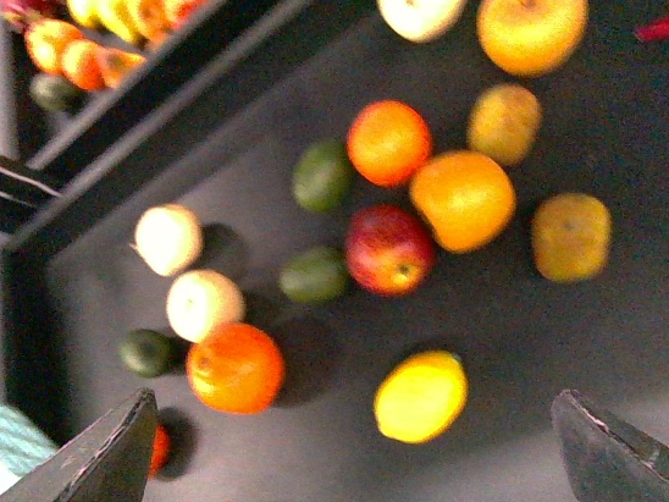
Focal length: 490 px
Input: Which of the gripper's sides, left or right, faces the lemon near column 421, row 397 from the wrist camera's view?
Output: right
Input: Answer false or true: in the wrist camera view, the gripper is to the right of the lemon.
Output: false
